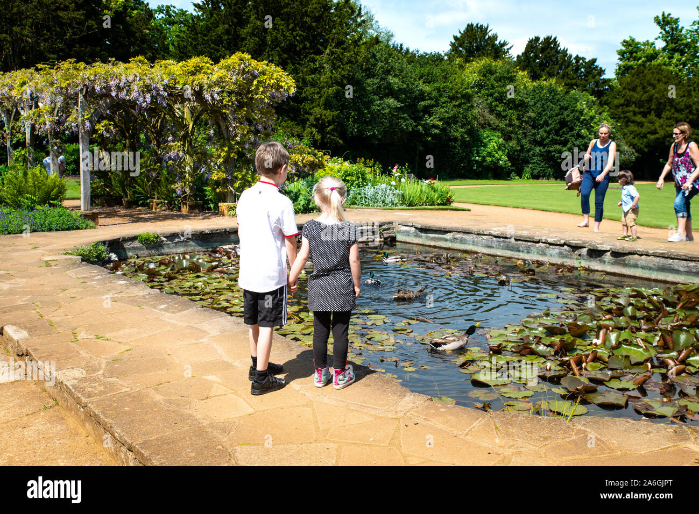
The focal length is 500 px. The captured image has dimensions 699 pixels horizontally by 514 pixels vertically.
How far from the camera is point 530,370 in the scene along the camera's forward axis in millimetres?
3910

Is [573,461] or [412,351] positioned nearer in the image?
[573,461]

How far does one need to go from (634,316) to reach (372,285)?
10.3 feet

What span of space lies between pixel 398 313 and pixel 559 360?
1.95 metres

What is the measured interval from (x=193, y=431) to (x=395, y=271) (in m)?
5.50

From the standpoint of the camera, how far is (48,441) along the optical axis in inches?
107

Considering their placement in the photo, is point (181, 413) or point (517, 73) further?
point (517, 73)

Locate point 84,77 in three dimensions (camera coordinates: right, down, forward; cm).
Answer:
(-591, -400, 1121)

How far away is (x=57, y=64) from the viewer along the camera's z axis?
12.2 metres

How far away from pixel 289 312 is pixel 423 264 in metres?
3.50

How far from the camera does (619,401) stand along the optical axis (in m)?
3.30

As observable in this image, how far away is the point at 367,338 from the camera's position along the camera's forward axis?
15.4 ft

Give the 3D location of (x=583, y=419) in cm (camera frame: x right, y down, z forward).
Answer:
(128, 89, 274)

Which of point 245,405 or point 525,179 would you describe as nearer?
point 245,405

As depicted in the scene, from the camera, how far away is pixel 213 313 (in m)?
4.72

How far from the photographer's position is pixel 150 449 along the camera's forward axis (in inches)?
92.6

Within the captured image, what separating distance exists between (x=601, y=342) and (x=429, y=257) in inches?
190

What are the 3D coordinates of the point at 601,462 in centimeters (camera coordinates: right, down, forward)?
(113, 92, 226)

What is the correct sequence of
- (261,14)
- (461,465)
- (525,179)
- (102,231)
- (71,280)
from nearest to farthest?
1. (461,465)
2. (71,280)
3. (102,231)
4. (261,14)
5. (525,179)

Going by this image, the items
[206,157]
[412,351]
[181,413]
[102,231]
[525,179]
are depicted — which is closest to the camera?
[181,413]

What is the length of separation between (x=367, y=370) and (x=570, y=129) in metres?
38.5

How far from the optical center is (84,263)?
692 centimetres

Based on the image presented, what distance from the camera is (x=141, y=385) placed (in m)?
3.12
